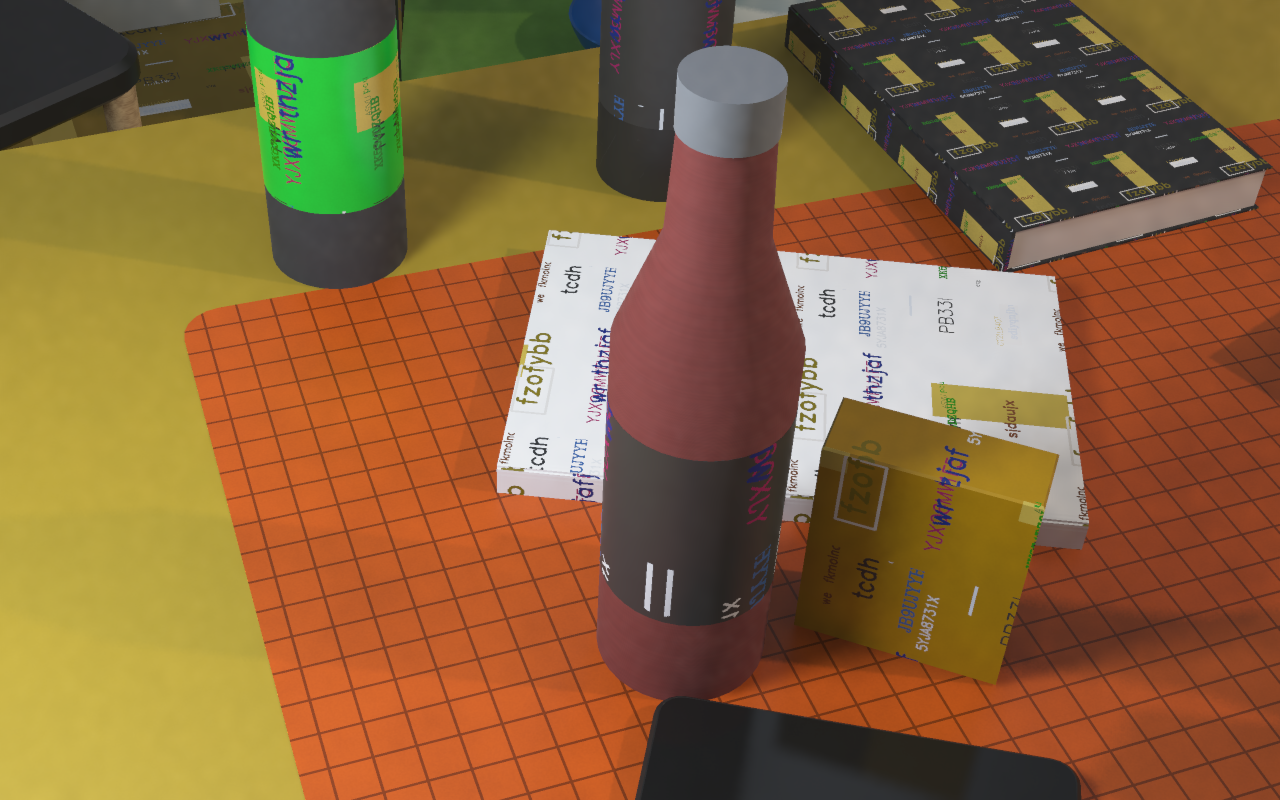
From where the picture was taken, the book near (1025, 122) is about 850 millimetres away.
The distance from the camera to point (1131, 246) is 819 millimetres.
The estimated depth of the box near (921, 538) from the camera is 587 millimetres.
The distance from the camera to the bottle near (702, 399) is 515 millimetres.
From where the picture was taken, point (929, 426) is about 587 millimetres away.
